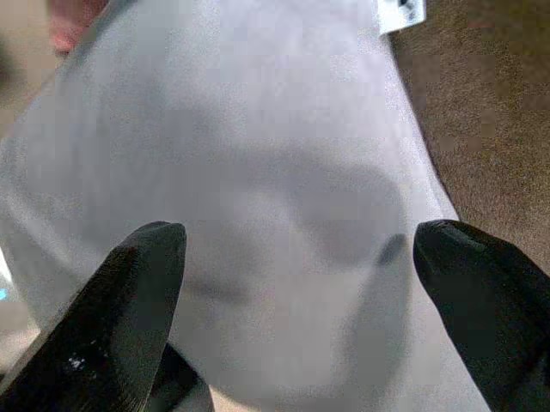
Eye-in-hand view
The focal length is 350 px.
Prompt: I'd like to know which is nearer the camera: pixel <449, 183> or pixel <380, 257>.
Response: pixel <380, 257>

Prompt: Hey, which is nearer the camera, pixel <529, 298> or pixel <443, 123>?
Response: pixel <529, 298>

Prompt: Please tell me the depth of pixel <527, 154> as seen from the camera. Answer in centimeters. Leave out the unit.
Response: 14.1

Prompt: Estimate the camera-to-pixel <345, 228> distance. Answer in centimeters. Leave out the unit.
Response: 11.6

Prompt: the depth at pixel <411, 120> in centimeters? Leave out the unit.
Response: 13.4

